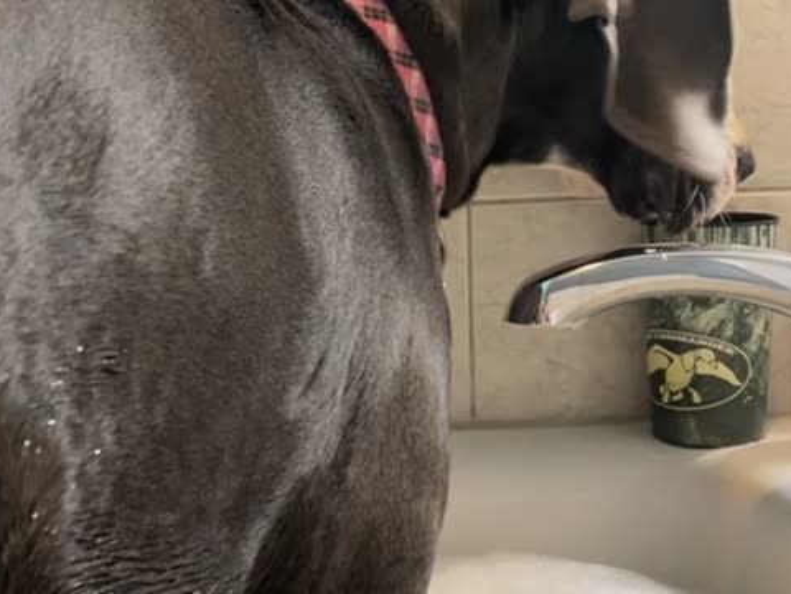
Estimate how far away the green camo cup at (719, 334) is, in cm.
129.9
